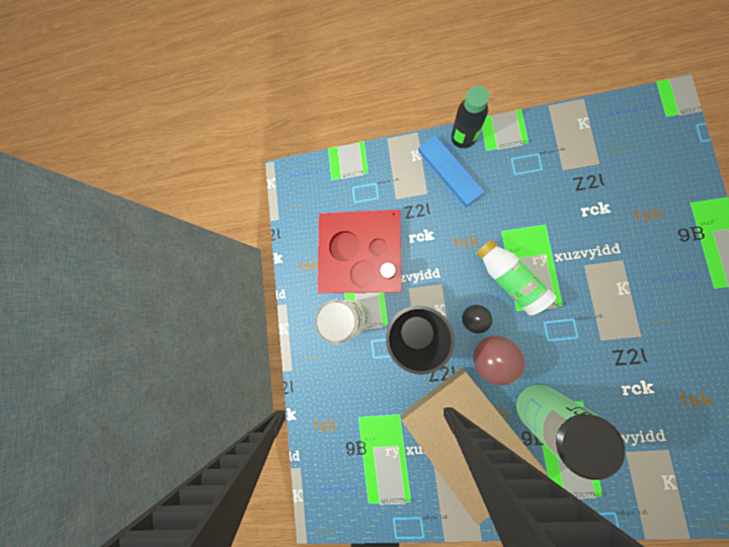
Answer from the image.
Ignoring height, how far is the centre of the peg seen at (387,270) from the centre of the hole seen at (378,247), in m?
0.05
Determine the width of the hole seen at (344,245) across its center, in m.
0.05
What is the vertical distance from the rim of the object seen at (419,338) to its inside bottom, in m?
0.09
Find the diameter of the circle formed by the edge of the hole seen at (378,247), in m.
0.03
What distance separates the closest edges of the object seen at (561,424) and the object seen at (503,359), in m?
0.03
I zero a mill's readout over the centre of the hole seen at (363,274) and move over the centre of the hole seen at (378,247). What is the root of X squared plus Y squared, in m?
0.05
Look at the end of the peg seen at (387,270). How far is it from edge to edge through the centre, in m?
0.02
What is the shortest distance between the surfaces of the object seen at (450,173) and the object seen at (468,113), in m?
0.02
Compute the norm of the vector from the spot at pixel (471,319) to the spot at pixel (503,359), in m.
0.06
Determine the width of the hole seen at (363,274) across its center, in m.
0.04
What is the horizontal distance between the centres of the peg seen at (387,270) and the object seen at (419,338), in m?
0.10
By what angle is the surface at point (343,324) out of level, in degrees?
0
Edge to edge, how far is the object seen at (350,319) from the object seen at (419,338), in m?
0.03
